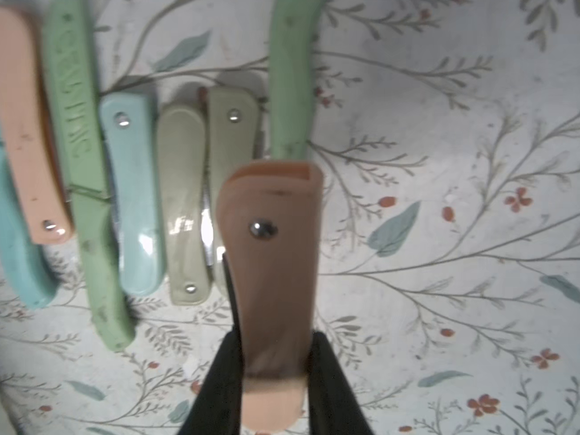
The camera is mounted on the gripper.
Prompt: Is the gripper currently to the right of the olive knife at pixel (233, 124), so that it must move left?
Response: Yes.

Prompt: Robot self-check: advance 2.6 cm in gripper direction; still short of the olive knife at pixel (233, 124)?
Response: Yes.

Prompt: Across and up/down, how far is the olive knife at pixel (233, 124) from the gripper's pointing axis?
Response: 2.1 cm to the left, 5.0 cm up.

